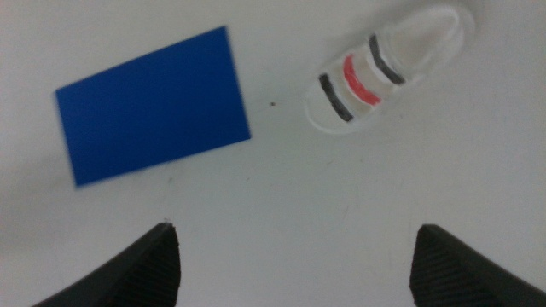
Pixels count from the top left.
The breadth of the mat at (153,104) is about 10.0 centimetres.
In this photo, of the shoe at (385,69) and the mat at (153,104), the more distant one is the mat.
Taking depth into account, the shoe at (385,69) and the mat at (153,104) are 21.1 centimetres apart.
